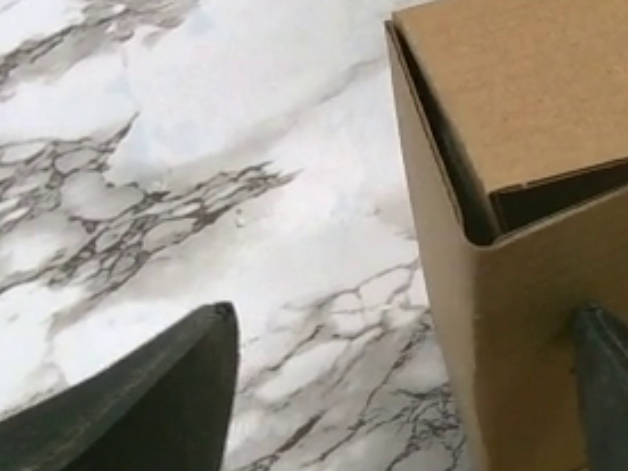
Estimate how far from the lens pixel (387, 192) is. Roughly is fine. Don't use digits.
Two hundred forty-four millimetres.
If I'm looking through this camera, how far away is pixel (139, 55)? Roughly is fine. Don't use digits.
Two hundred ninety-seven millimetres.
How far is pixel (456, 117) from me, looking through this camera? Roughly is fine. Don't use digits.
One hundred thirty-six millimetres.
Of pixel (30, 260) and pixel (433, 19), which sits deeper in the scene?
Pixel (30, 260).
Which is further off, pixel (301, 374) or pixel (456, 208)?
Pixel (301, 374).
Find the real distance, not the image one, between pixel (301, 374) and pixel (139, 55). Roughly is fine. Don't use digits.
One hundred thirty-two millimetres.
